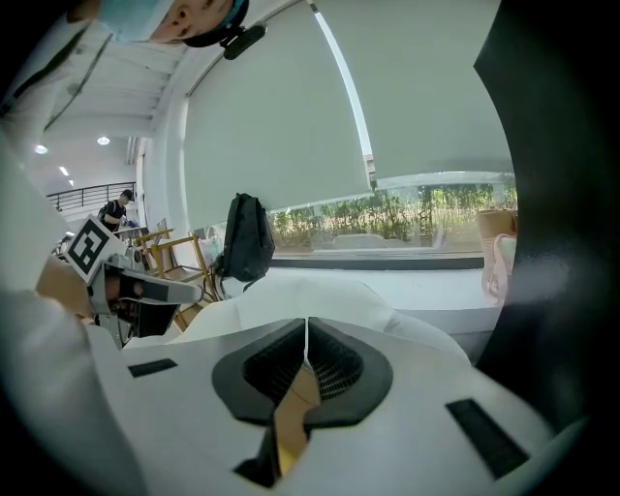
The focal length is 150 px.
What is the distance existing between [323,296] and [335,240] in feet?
1.559

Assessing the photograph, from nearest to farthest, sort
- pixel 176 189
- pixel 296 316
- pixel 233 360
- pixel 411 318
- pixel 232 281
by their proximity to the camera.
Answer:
pixel 233 360, pixel 411 318, pixel 296 316, pixel 232 281, pixel 176 189

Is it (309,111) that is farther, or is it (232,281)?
(232,281)

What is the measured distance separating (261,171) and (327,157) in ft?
1.290

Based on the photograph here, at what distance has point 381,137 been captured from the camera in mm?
447

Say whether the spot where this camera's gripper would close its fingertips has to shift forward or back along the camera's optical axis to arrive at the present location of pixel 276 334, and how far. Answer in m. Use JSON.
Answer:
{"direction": "back", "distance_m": 0.027}

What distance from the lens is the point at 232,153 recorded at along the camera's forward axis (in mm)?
831

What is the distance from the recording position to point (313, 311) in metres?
0.360

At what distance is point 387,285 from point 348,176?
0.474 meters

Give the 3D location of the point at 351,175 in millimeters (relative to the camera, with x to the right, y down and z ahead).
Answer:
(182, -289, 570)

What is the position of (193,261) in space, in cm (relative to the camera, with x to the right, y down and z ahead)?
(-98.2, 14.4, 105.9)

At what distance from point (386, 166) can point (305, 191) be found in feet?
1.216

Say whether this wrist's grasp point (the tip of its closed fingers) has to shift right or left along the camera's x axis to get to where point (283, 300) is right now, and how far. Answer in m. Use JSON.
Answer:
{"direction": "left", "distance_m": 0.065}

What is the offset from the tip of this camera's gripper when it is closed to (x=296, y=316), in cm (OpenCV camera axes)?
(-2.4, 14.4, 26.8)

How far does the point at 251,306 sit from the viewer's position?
1.409ft

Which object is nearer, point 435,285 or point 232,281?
point 435,285

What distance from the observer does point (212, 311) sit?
42.9 centimetres

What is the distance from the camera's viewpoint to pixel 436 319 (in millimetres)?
313

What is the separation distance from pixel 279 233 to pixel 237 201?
0.333 meters

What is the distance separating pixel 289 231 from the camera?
36.42 inches

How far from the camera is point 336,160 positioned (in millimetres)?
576

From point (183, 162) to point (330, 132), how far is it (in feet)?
5.556

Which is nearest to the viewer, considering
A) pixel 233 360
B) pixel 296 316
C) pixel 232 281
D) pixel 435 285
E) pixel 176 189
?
pixel 233 360

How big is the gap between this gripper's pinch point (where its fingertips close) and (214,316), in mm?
479

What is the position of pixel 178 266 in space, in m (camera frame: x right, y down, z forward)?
(-1.180, 0.207, 1.069)

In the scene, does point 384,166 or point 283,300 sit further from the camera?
point 384,166

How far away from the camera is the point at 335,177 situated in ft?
1.972
